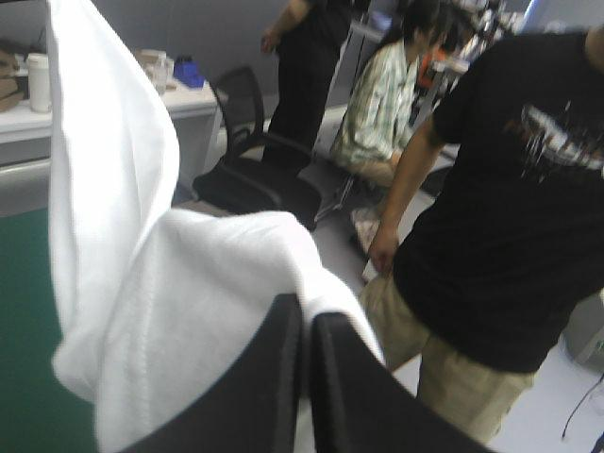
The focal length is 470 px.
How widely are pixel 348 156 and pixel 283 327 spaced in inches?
87.34

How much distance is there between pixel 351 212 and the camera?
275.4cm

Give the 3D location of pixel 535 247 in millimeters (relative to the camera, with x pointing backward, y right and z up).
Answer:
(-707, 352, -65)

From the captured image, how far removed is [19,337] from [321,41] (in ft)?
5.516

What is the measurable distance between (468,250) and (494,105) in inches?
9.48

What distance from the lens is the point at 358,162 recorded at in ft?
7.505

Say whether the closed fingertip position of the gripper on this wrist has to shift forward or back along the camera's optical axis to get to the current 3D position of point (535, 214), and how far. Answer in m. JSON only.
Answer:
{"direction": "forward", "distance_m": 0.573}

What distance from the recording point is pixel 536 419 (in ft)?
6.408

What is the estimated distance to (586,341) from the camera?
2.264m

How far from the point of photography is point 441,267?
846 mm

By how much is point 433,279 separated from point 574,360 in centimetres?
195.8

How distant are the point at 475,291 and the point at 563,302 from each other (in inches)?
5.09

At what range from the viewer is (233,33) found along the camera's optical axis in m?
2.816

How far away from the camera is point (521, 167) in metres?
0.688

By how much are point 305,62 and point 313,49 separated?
0.067m

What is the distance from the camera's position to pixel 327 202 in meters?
2.785

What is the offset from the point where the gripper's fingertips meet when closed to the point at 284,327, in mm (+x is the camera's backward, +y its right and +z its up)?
(25, -5, 7)

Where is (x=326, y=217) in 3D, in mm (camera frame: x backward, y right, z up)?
(-2799, 150, -78)

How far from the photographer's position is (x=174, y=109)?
7.113ft

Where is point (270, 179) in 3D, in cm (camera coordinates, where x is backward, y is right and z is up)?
(-203.9, -13.5, 10.9)

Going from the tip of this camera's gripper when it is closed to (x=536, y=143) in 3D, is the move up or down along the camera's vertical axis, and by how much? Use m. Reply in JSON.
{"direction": "up", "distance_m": 0.117}

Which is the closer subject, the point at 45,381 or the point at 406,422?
the point at 406,422

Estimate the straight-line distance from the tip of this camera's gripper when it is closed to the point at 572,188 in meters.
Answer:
0.661

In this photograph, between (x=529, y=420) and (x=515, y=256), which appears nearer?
(x=515, y=256)

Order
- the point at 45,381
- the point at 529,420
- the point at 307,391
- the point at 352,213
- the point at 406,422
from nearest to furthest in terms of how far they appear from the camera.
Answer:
the point at 406,422
the point at 307,391
the point at 45,381
the point at 529,420
the point at 352,213

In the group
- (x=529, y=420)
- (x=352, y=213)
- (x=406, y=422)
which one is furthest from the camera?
(x=352, y=213)

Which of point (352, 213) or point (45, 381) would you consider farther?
point (352, 213)
